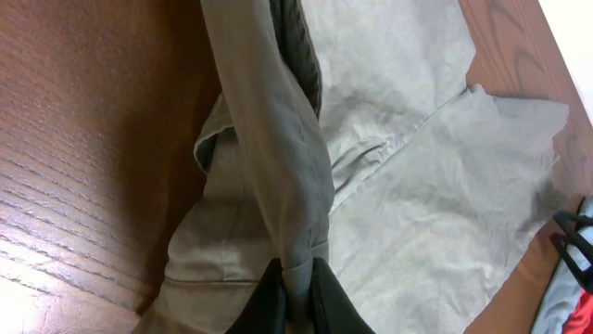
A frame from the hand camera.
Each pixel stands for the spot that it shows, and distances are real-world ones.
Between the spot at pixel (132, 279) and the spot at pixel (439, 258), what's the distance? Roughly is fine.
28 centimetres.
Order the spot at pixel (525, 160) and the spot at pixel (36, 144) by distance to the camera: which is closest?
The spot at pixel (36, 144).
Work out how far the spot at pixel (525, 160) is from the spot at pixel (36, 144). Roughly is fine.
52 centimetres.
How far back from the lens is the spot at pixel (439, 258)? Roughly is fine.
32 centimetres.
